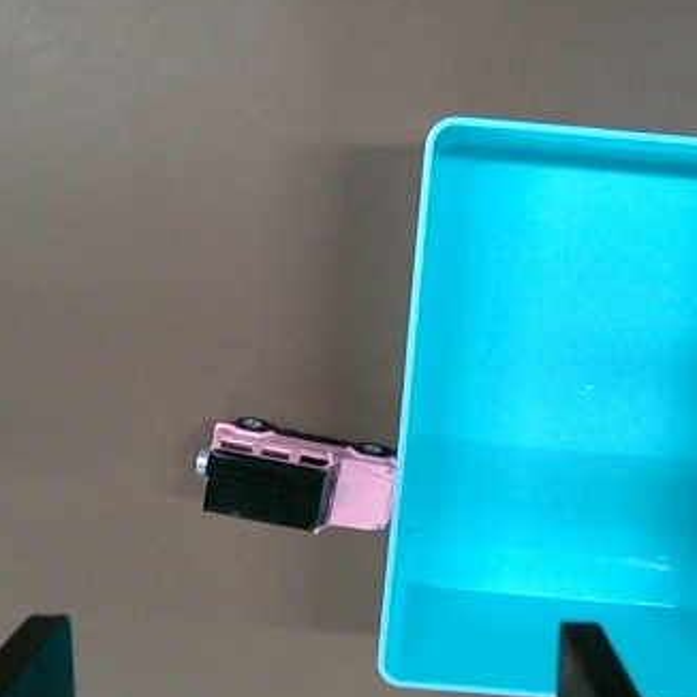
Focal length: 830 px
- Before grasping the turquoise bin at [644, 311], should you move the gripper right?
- yes
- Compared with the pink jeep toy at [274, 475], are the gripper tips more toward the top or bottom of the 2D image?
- bottom
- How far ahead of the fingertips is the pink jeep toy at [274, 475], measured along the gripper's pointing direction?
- 341 millimeters
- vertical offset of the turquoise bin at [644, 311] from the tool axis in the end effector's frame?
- up by 33 millimeters
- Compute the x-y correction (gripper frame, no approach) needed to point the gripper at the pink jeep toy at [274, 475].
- left by 49 millimeters, down by 67 millimeters
